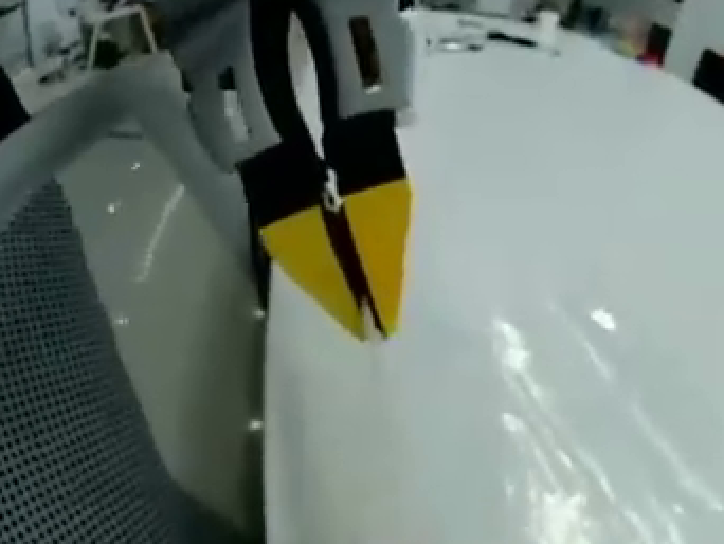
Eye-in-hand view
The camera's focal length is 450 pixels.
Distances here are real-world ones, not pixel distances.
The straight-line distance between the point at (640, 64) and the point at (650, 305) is 1288 millimetres.
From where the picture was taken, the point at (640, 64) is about 1122 millimetres away.
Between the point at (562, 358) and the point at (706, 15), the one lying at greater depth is the point at (706, 15).
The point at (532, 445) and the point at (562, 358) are 64 millimetres apart.
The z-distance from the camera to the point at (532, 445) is 194 millimetres.
